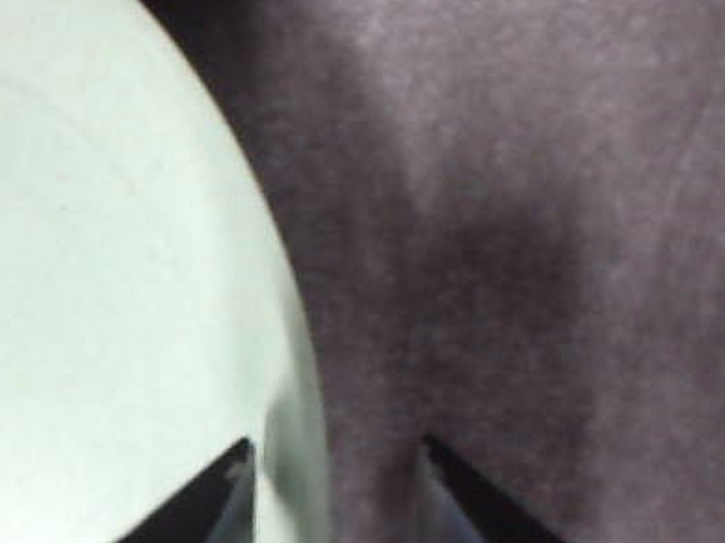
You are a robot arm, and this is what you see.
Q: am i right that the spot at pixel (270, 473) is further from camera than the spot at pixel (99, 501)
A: no
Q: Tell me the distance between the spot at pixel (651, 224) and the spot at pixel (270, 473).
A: Looks like 0.07 m.
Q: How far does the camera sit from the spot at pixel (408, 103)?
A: 0.13 m, roughly.
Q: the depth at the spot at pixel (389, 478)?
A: It's roughly 0.14 m from the lens.
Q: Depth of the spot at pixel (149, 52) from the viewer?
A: Somewhere near 0.12 m.
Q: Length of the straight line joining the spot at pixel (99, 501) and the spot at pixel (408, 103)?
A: Somewhere around 0.09 m.
